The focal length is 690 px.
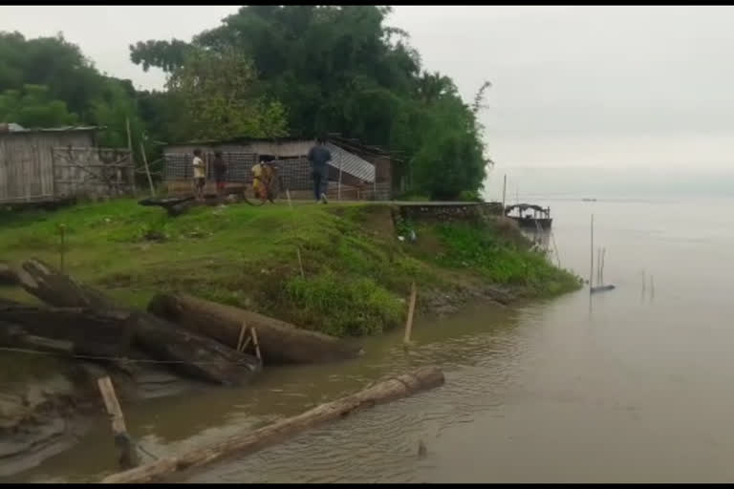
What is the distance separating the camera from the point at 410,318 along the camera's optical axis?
40.1 feet

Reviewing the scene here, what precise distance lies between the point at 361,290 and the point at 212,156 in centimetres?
1146

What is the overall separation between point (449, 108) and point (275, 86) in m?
8.16

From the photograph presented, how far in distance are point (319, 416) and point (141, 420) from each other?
2.32 meters

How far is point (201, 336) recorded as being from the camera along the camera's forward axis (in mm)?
10055

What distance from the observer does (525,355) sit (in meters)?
12.7

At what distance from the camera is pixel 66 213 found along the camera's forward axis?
1900 centimetres

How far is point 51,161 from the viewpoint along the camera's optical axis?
20.0m

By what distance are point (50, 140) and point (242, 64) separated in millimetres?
12734

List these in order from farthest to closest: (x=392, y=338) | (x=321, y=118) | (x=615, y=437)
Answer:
1. (x=321, y=118)
2. (x=392, y=338)
3. (x=615, y=437)

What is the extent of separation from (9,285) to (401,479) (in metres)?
7.89

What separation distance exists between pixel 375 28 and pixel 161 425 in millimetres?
29204

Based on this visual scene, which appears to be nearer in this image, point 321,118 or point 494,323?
point 494,323

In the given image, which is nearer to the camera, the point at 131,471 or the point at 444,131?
the point at 131,471

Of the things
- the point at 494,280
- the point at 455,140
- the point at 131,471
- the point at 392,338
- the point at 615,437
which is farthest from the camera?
the point at 455,140

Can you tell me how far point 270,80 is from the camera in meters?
33.1

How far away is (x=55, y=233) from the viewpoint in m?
16.6

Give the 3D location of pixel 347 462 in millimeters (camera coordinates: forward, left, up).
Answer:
(7805, 221, -2468)

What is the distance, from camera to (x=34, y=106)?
27891 mm

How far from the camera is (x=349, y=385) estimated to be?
10500 mm

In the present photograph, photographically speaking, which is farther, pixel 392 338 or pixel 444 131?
pixel 444 131

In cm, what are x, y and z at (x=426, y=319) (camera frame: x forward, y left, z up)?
(1471, -127, -160)

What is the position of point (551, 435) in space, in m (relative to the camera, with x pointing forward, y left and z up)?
(8.87, -2.37, -2.46)
